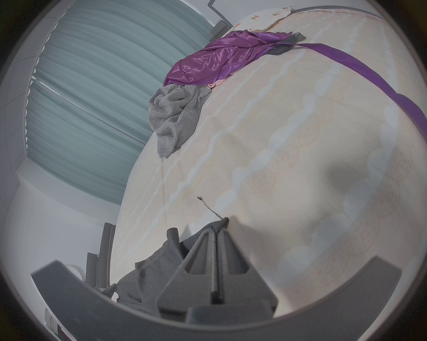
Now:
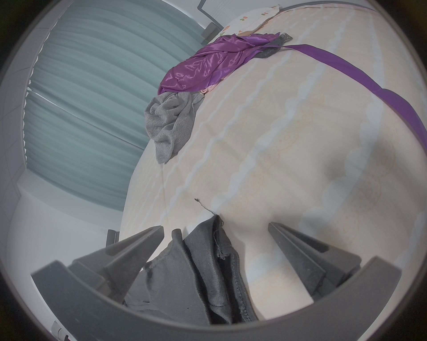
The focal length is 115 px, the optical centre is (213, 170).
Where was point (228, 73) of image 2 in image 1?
[237, 68]
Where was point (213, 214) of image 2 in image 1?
[218, 215]
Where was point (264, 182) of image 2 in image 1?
[281, 180]
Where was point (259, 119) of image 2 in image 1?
[274, 113]
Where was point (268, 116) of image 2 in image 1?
[284, 110]
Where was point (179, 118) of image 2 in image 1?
[184, 110]
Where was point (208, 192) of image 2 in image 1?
[214, 190]
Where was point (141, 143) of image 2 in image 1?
[143, 137]
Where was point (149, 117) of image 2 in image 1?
[153, 108]
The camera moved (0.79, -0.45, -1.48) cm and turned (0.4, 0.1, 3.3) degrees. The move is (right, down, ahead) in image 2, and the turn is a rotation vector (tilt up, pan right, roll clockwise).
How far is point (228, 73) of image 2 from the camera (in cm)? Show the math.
Same point in image 1: (237, 68)
Lens distortion: too large to triangulate
Depth by eye ≈ 24.9 cm
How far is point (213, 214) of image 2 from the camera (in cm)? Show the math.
Same point in image 1: (218, 215)
Lens distortion: small
Corrected for the turn = (218, 215) rotated by (-0.4, -0.1, -3.3) degrees = (220, 216)
Shift in x = 220 − 213 = 7 px, too small to triangulate
Depth by eye ≈ 12.3 cm
